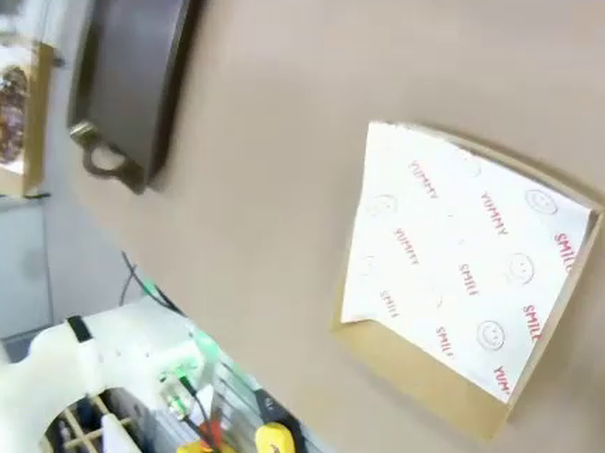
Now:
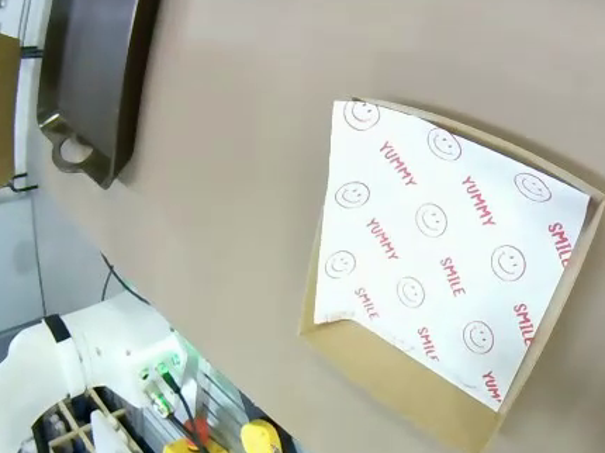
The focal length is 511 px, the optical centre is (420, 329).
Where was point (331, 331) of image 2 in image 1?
[356, 329]
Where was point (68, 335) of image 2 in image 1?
[89, 336]
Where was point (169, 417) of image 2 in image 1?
[185, 419]
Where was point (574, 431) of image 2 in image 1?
[575, 422]
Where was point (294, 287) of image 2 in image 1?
[322, 290]
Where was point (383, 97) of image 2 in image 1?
[413, 121]
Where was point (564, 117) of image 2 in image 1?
[570, 142]
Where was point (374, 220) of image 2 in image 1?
[400, 229]
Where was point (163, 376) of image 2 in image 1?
[181, 379]
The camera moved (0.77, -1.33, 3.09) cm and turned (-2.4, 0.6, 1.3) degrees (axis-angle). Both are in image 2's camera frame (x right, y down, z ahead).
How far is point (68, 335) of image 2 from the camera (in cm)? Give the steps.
In image 1: (89, 336)
Lens distortion: too large to triangulate
Estimated depth ≈ 57.6 cm
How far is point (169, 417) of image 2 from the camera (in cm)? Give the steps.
In image 1: (185, 419)
Lens distortion: too large to triangulate
Estimated depth ≈ 68.2 cm
